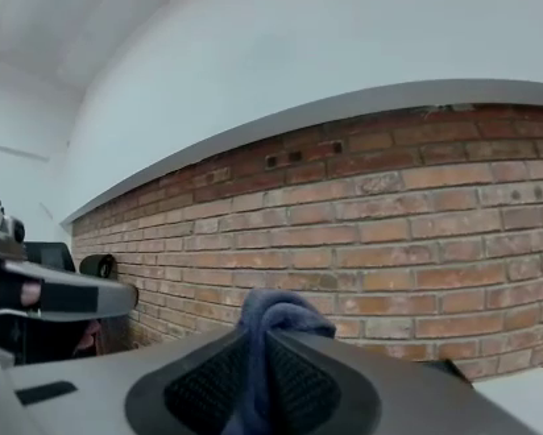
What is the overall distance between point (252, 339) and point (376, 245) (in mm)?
432

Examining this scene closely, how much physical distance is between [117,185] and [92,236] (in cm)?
84.0

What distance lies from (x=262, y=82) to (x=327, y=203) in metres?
0.36

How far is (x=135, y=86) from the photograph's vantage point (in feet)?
2.88

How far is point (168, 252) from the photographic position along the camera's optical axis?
2.474 feet

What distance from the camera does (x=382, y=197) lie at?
1.490ft

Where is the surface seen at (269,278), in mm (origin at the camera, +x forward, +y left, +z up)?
(546, 5, -173)

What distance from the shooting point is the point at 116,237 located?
3.272 ft

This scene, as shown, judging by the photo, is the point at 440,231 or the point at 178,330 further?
the point at 178,330

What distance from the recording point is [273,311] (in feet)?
0.35

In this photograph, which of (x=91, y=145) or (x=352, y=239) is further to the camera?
(x=91, y=145)

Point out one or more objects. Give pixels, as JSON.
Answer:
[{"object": "cloth", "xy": [261, 401]}]

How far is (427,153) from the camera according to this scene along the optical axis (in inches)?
16.45

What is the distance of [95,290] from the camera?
4.05 inches

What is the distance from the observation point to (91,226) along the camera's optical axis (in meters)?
1.25

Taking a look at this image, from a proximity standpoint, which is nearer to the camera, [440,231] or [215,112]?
[440,231]

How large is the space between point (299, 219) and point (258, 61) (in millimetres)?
473

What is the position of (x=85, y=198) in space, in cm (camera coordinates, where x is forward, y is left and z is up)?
(101.0, 123.1, 14.6)
